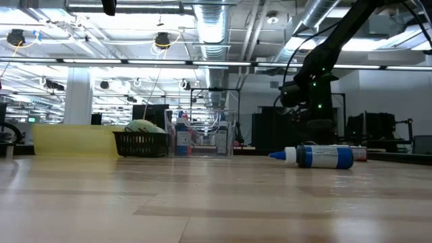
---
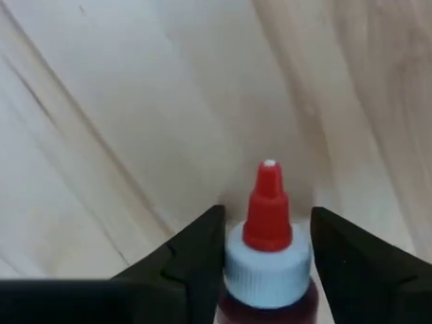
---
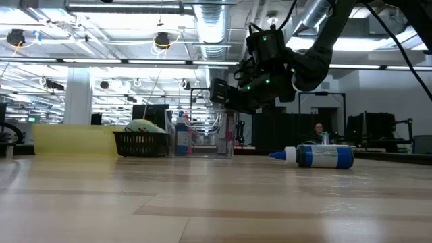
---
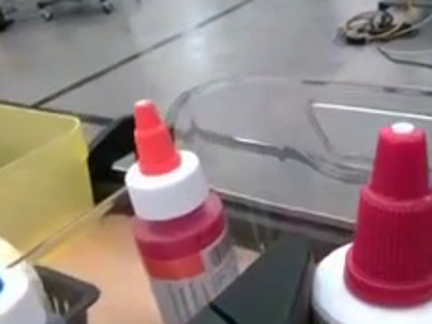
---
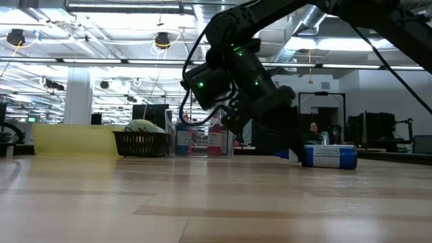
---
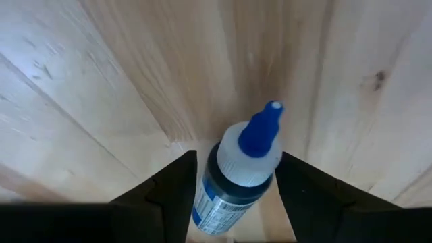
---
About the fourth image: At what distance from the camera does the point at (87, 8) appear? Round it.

Relative to the camera, the point at (87, 8) sits at a depth of 471 cm.

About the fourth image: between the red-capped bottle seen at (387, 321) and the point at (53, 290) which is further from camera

Between the red-capped bottle seen at (387, 321) and the point at (53, 290), the greater distance from the camera belongs to the point at (53, 290).

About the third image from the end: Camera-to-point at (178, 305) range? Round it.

From the lens, the point at (178, 305) is about 24 cm away.

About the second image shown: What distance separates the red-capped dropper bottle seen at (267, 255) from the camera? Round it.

The red-capped dropper bottle seen at (267, 255) appears at a camera distance of 9 cm.

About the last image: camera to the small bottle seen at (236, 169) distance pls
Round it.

Relative to the camera, the small bottle seen at (236, 169) sits at a depth of 9 cm.

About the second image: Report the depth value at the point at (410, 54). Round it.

The point at (410, 54) is at a depth of 9 cm.

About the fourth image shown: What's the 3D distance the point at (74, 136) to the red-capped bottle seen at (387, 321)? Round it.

Measured in 3D, the distance from the point at (74, 136) to the red-capped bottle seen at (387, 321) is 31 cm.

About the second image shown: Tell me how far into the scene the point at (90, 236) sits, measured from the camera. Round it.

The scene depth at the point at (90, 236) is 12 cm.

